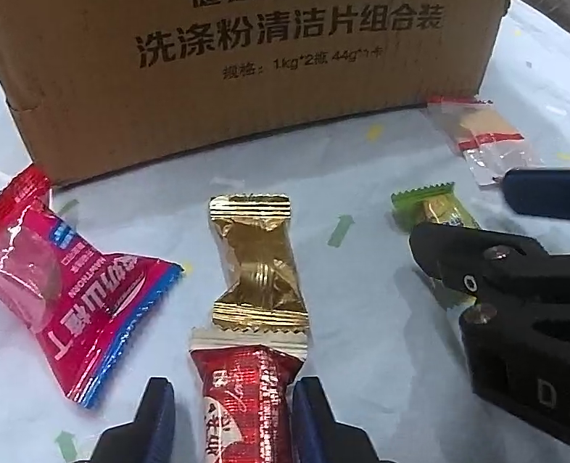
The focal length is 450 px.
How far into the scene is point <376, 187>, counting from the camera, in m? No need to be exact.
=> Its depth is about 0.18 m.
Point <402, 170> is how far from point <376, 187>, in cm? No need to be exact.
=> Estimated: 2 cm.
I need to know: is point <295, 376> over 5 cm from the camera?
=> yes
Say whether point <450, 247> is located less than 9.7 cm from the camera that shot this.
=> no
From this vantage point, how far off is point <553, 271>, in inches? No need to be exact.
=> Depth: 3 in.
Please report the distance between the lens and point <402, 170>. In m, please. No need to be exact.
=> Looks like 0.19 m.
